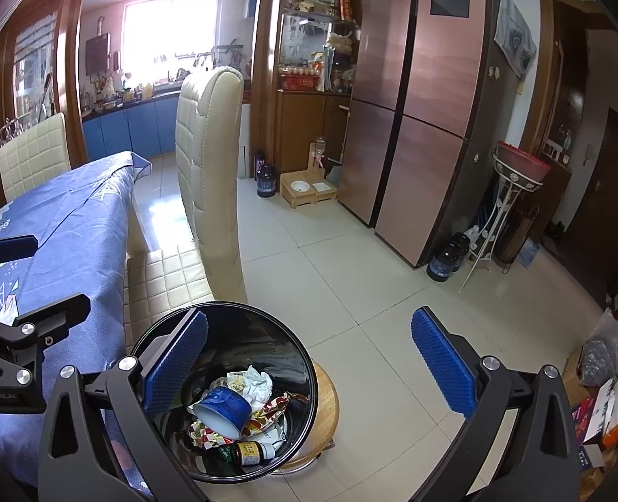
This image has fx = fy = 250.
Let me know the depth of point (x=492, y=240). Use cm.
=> Roughly 127.3 cm.
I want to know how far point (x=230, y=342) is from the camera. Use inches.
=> Its depth is about 14.0 in.
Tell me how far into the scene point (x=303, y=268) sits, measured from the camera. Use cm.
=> Roughly 134.2 cm from the viewpoint.
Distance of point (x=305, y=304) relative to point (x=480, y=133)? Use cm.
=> I get 119.6 cm.
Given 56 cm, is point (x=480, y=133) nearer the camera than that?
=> No
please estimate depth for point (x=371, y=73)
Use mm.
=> About 1167 mm from the camera.
